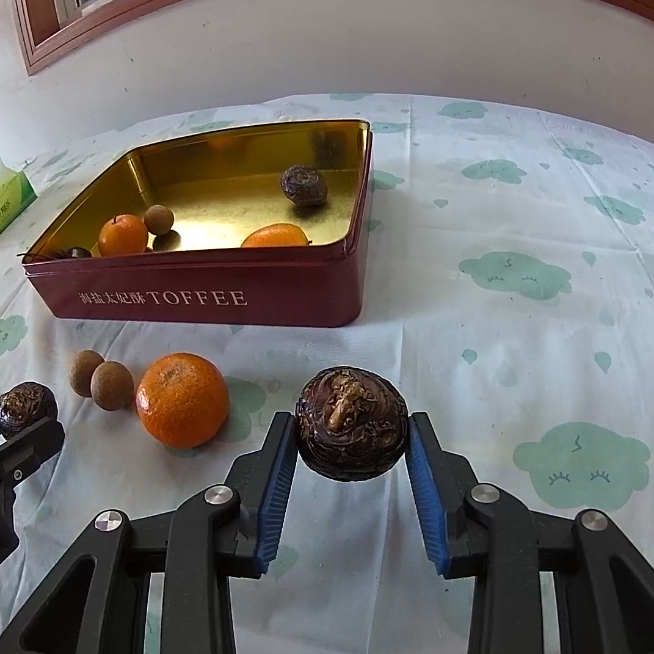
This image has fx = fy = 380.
Query: Which way could the orange at (181, 396) slide in the image and risk hitting the dark fruit at (350, 413), left or right?
Result: right
Query: Moving straight at a fixed speed, which of the tangerine at (276, 233) or the dark fruit at (350, 413) would take the camera fewer seconds to touch?
Result: the dark fruit
Query: In standard pixel coordinates, does the dark fruit at (350, 413) have a larger x-coordinate than the orange at (181, 396)?
Result: yes
Query: If you convert top-origin pixel y to y-up coordinates using y' = height - y, which has the larger y', the orange at (181, 396) or the tangerine at (276, 233)?
Result: the tangerine
Query: A scanner reads this picture one horizontal line at a time, beginning with the top line. Which of the tangerine at (276, 233) or the orange at (181, 396) does it reach first?
Result: the tangerine
